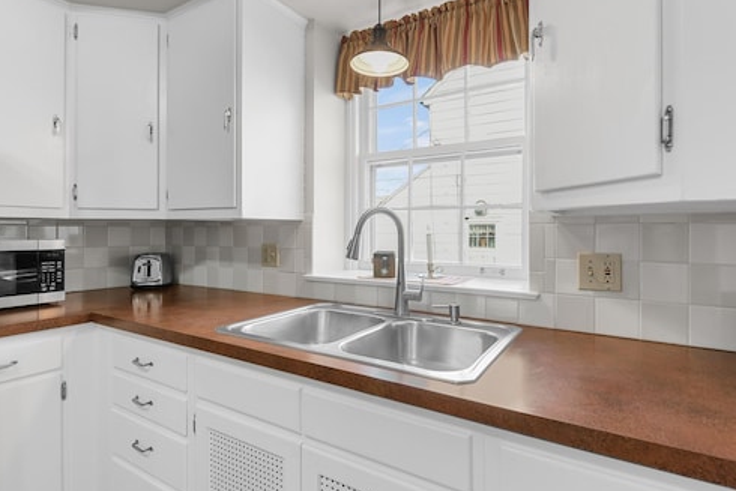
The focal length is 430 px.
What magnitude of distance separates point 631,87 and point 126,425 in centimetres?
183

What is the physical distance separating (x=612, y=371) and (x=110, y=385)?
1.65 m

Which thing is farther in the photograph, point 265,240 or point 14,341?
point 265,240

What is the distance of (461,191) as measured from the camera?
6.15 ft

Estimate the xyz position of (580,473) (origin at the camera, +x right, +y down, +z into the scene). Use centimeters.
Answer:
(37, 40, 75)

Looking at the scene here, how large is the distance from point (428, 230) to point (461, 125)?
487 mm

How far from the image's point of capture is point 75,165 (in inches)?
74.9

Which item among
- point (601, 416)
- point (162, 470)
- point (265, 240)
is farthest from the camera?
point (265, 240)

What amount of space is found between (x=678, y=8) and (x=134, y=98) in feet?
6.66

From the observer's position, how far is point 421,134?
1988 mm

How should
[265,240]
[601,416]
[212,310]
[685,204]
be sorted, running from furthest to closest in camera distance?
1. [265,240]
2. [212,310]
3. [685,204]
4. [601,416]

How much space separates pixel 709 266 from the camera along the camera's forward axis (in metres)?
1.18

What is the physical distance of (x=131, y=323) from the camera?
4.96 ft

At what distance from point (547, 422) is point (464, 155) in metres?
1.30

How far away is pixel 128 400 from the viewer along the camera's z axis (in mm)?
1563

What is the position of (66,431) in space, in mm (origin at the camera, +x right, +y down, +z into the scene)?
(-1069, 660, 1589)

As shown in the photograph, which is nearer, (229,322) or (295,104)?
(229,322)

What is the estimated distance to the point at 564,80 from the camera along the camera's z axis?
1.03 m

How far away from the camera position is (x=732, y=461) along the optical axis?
2.04ft

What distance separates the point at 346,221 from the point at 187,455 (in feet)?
3.91

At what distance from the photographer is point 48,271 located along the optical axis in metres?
1.76

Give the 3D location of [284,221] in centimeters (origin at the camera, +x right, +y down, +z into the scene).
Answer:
(-39, -12, 205)

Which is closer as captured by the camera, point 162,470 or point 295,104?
point 162,470
